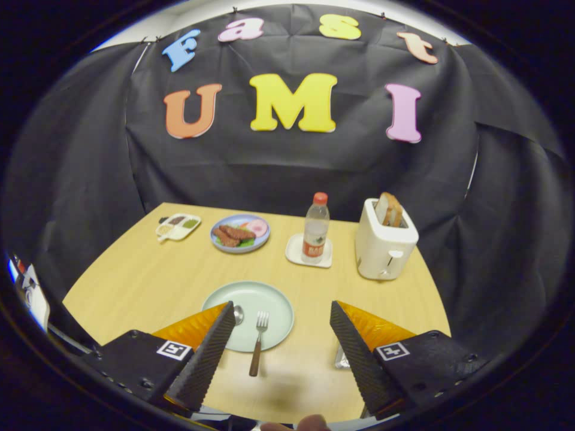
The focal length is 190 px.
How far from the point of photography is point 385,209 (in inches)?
17.59

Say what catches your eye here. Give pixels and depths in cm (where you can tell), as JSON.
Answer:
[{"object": "small divided dish", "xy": [178, 227], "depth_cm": 63.2}, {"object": "pale green plate", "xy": [269, 299], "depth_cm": 39.3}, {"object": "wire cutlery holder", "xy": [342, 358]}, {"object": "fork", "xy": [258, 341], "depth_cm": 28.0}, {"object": "water bottle", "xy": [315, 228]}, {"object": "white toaster", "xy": [384, 246], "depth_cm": 39.1}]

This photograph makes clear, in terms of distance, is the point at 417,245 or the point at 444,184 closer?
the point at 444,184

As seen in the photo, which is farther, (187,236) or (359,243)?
(187,236)

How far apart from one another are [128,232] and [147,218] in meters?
0.135

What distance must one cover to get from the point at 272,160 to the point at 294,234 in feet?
1.192

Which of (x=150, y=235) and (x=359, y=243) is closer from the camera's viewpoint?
(x=359, y=243)

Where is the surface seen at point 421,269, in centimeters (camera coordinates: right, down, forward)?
(42.0, 19.1, 47.0)

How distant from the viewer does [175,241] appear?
588mm

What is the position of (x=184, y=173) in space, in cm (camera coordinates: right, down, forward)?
(-49.6, -23.7, 81.9)

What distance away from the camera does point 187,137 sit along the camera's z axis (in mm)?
732

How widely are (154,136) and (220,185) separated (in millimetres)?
495

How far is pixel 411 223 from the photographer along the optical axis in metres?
0.404

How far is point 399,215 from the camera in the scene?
1.367 feet

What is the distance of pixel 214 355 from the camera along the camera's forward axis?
0.075m

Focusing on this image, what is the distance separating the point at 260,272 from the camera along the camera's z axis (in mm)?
487

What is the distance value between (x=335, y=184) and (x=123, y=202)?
1098 millimetres

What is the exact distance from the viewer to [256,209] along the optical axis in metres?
0.874
